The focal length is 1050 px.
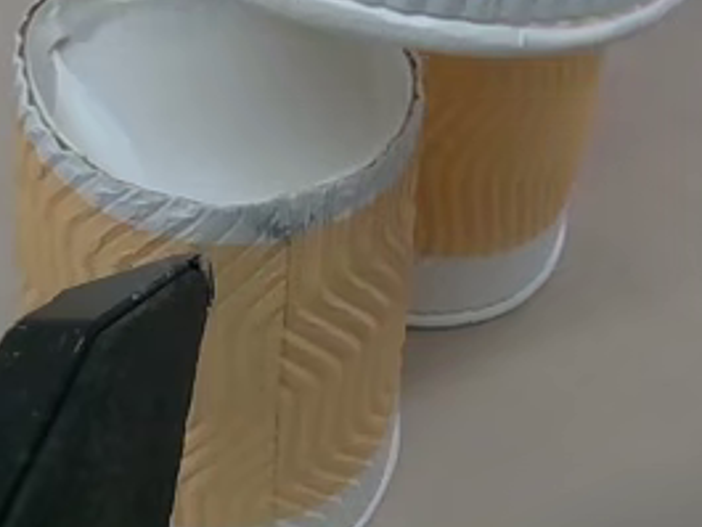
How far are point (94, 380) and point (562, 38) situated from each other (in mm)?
73

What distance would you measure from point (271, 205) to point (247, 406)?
35 millimetres

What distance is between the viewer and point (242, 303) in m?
0.140

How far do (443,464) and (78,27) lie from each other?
99 mm

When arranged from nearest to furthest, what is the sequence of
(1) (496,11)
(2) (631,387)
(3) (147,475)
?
(3) (147,475), (1) (496,11), (2) (631,387)

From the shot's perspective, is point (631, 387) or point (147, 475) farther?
point (631, 387)

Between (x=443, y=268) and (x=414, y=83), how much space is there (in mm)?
72

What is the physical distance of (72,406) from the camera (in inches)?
2.90

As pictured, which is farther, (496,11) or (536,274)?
(536,274)

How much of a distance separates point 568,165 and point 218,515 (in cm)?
9.7

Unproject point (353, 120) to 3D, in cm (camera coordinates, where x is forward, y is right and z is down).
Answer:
(14.0, 0.0, -1.9)

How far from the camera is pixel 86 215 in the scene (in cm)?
13.5

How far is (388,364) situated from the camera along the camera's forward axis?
16.7 centimetres

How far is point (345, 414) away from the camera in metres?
0.165

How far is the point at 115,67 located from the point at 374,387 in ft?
0.204

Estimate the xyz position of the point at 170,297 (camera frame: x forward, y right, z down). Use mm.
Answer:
(95, -16, 3)

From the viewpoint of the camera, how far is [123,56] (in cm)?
14.5

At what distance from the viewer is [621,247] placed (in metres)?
0.234

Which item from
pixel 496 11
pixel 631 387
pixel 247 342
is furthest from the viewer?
pixel 631 387

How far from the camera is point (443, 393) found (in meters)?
0.203

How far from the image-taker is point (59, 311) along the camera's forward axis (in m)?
0.086

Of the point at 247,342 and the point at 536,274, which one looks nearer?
the point at 247,342

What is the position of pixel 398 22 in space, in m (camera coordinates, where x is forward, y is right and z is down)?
(0.122, 0.006, -0.028)
